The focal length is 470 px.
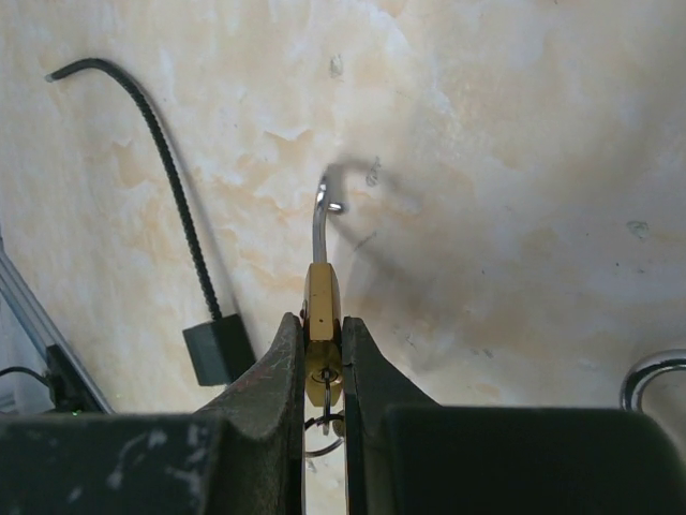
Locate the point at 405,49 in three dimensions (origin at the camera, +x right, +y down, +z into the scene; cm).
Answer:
(1.9, -6.1, 13.7)

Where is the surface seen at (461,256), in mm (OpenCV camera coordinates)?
(36, 0, 140)

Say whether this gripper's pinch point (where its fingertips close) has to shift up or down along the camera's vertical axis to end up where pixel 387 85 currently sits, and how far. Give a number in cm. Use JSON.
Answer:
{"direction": "up", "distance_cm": 7.5}

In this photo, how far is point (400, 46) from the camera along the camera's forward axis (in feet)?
0.453

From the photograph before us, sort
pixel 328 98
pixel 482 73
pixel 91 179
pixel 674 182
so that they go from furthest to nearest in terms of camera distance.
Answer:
1. pixel 91 179
2. pixel 328 98
3. pixel 482 73
4. pixel 674 182

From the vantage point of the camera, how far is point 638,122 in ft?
0.335

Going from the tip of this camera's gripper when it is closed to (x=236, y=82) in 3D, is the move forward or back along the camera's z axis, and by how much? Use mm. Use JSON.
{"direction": "forward", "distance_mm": 44}

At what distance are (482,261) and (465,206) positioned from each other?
1.7cm

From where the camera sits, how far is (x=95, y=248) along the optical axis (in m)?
0.346

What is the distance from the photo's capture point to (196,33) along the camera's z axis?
20.4 centimetres

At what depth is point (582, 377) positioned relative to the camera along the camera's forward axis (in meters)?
0.123

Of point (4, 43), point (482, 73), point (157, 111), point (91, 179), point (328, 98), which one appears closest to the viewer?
point (482, 73)

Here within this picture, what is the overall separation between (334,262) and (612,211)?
9.6 cm

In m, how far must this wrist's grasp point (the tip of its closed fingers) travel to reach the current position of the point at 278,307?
0.064

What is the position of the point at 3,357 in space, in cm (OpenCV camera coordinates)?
(-50.1, 14.8, 67.9)

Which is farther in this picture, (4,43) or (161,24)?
(4,43)

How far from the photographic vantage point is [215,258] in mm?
234

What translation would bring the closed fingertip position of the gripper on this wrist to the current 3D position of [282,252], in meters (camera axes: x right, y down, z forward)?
(-0.023, -0.024, 0.049)

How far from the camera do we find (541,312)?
0.127 m

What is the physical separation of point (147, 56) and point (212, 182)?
78mm

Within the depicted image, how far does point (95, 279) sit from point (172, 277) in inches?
5.09

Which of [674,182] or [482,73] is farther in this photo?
[482,73]

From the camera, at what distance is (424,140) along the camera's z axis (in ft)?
0.457

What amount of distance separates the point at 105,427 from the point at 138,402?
37.2cm

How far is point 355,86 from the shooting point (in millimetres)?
152

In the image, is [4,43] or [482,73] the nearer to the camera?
[482,73]

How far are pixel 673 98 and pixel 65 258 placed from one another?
17.22 inches
